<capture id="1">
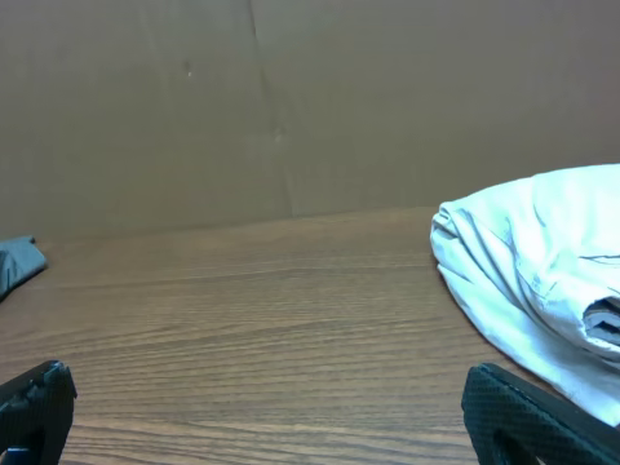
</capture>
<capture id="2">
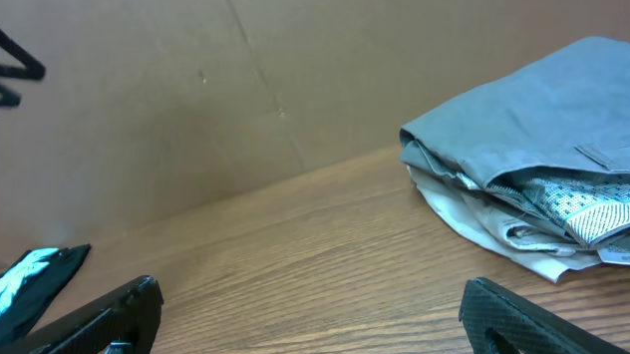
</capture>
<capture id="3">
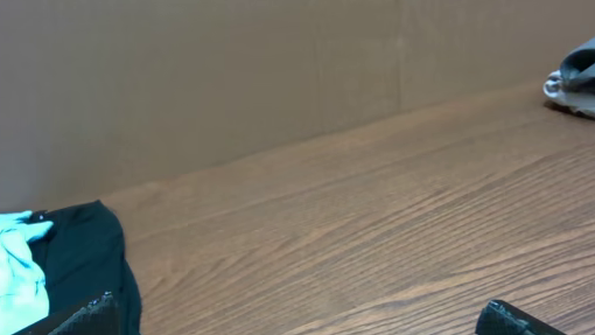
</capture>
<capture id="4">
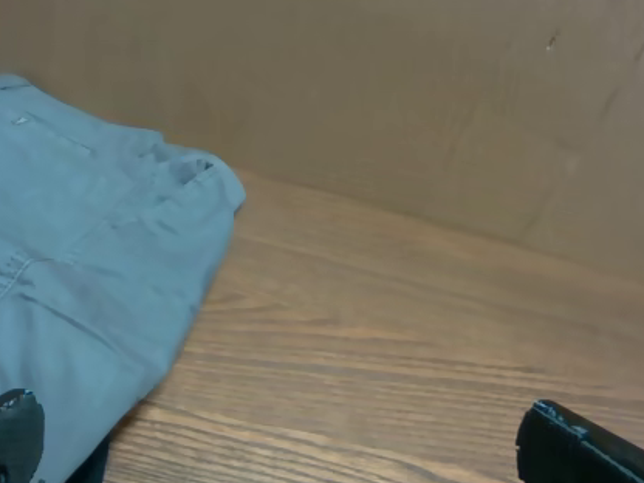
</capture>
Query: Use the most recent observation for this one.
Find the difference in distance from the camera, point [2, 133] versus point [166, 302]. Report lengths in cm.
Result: 7.5 centimetres
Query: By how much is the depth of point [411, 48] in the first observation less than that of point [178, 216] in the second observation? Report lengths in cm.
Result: 16.8 centimetres
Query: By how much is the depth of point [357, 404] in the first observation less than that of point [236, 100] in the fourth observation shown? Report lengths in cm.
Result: 24.3 centimetres
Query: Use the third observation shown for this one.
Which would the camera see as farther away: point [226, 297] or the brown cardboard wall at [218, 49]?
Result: The brown cardboard wall at [218, 49]
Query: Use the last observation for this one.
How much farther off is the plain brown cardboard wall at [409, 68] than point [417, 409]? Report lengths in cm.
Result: 19.4 centimetres
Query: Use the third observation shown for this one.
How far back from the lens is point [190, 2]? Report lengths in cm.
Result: 50.8 centimetres
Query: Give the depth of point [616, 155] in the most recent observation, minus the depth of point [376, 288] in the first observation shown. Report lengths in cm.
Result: 17.0 centimetres
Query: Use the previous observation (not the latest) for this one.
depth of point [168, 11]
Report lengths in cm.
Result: 50.5 centimetres
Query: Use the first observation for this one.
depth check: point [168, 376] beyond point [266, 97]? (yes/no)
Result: No
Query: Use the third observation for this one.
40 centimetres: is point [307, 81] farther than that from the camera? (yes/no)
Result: Yes
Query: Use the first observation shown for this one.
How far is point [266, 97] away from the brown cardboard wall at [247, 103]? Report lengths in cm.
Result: 2.8 centimetres
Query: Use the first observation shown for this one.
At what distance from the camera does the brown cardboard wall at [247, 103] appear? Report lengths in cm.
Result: 56.6 centimetres
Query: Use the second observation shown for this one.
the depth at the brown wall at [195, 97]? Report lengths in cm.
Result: 57.8 centimetres
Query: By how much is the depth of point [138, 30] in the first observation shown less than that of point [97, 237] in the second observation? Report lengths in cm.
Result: 22.8 centimetres
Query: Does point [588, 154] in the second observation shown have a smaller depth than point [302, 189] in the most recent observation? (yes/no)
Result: Yes
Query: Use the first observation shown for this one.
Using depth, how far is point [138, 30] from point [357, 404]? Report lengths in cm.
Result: 51.4 centimetres
